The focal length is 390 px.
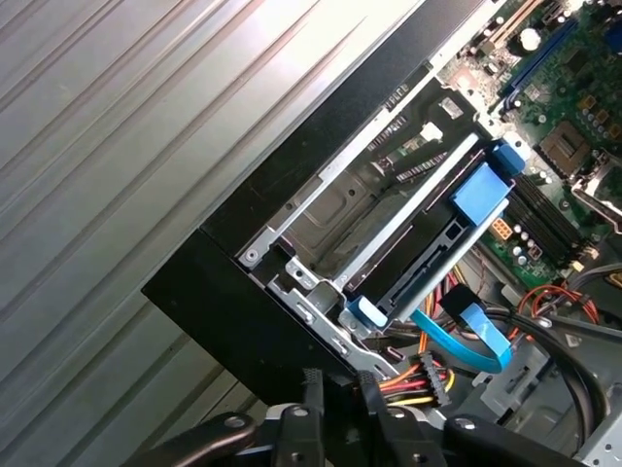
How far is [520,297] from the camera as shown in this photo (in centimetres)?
35.4

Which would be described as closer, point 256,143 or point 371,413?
point 371,413

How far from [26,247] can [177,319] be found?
0.237 metres

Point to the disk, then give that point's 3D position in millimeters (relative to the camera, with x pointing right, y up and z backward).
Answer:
(418, 269), at (54, -15, -193)

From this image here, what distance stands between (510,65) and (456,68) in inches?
2.09

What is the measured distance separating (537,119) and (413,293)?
0.849 ft

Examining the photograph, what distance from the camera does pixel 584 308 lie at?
12.28 inches

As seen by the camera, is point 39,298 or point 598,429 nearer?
point 598,429

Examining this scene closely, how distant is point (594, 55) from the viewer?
35.6 centimetres

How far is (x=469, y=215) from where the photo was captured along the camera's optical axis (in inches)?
7.55

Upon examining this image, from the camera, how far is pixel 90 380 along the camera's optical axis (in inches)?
12.52

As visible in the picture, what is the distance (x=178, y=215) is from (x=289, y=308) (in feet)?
0.648

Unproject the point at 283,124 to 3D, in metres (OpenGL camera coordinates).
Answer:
(-0.025, 0.102, -0.342)

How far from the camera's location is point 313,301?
7.40 inches

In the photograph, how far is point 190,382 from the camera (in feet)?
1.075

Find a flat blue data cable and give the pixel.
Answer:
[490,338]

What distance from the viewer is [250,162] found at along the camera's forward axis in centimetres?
33.8

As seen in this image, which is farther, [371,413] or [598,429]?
[598,429]

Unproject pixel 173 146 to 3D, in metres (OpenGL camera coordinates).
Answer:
(-0.118, 0.079, -0.329)
